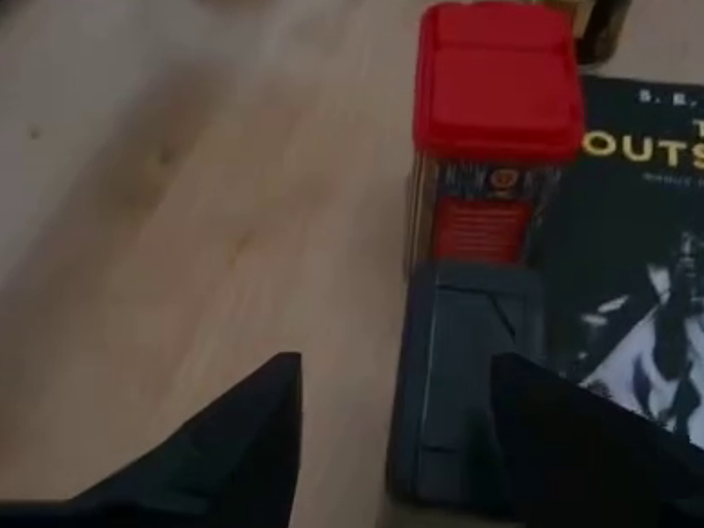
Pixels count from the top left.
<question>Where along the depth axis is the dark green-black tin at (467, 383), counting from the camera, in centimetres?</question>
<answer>Roughly 12.3 centimetres from the viewpoint.</answer>
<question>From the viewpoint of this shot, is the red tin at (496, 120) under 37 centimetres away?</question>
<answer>yep</answer>
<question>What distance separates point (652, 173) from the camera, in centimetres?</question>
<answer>23.6 centimetres.</answer>
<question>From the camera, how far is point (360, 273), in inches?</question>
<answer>Close to 9.3 inches.</answer>
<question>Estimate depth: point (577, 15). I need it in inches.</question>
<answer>I'd estimate 10.6 inches.</answer>
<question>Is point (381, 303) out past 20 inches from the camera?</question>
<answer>nope</answer>
